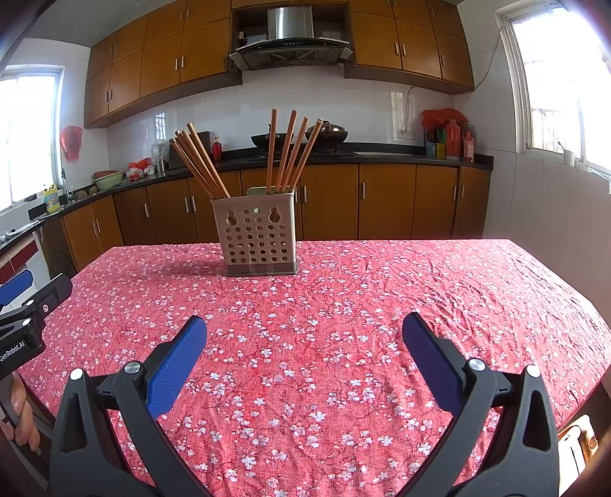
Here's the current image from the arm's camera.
Q1. Where along the depth axis is the spot at pixel (232, 288), counting from the camera in meters? No need to be exact. Format: JSON
A1. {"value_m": 0.4}

Q2. Work out how far the spot at pixel (219, 194) is from the spot at pixel (280, 318). Give it in meters. No need to be exact. Format: JSON
A2. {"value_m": 0.2}

Q3. depth from camera for the spot at pixel (219, 194)
Give it in meters. No need to be exact. Format: JSON
A3. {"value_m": 0.3}

Q4. Give me the difference in range between the spot at pixel (120, 219) and the spot at pixel (280, 318), the first being farther. Give it in meters. No need to be exact. Format: JSON
A4. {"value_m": 1.2}

Q5. Say the depth of the spot at pixel (388, 212). Give it in meters. No need to be exact. Format: JSON
A5. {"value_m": 1.6}

Q6. What's the range from the camera to the spot at pixel (163, 132) in meters? No need to be exact. Format: JSON
A6. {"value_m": 1.8}

